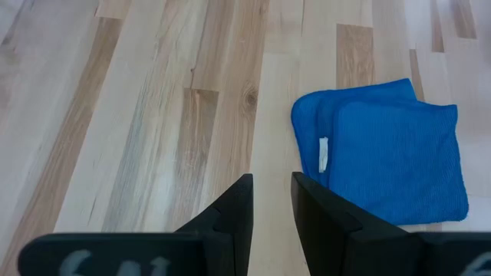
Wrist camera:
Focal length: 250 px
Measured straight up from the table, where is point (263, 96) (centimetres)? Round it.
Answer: Its height is 0 cm.
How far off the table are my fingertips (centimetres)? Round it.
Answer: The tips are 14 cm up.
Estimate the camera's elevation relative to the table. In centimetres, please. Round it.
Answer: It's 25 cm up.
